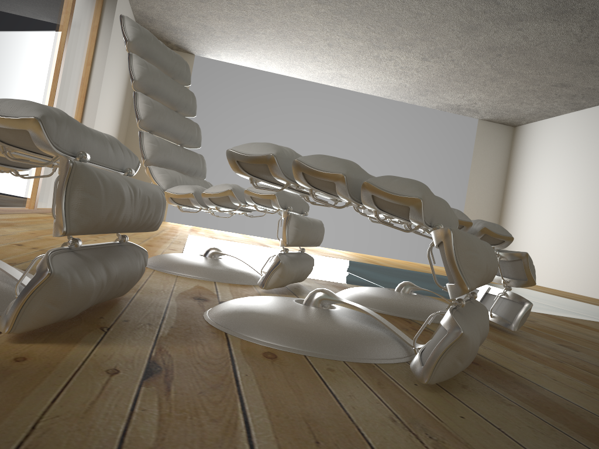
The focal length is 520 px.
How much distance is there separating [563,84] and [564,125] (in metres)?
1.31

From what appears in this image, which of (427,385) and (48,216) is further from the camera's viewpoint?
(48,216)

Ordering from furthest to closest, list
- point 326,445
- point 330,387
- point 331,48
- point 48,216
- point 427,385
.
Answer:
point 331,48 > point 48,216 > point 427,385 > point 330,387 > point 326,445

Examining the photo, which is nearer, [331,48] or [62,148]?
[62,148]

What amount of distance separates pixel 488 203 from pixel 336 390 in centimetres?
815

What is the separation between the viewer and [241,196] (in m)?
1.98

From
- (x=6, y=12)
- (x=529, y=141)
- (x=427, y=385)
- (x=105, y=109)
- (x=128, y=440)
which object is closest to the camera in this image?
(x=128, y=440)

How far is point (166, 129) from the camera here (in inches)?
86.0

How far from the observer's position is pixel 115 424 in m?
0.59

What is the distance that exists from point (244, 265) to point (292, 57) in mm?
5194

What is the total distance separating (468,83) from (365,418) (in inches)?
261

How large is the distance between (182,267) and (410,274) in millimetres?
3026

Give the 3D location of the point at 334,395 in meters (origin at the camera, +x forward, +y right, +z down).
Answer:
(0.82, 0.06, 0.30)

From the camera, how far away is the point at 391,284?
3167mm

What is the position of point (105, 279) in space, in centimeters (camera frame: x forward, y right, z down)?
(102, -38, 14)

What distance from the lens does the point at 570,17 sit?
178 inches

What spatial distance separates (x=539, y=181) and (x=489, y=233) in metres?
6.49

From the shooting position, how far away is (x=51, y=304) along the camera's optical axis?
83cm

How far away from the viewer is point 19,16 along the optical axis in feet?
10.8

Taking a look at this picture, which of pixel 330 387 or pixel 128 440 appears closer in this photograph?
pixel 128 440

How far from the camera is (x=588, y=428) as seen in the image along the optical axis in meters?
0.88

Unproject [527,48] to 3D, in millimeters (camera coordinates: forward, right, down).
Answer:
(5317, 2342, -1649)

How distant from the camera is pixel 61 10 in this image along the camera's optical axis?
13.4 feet
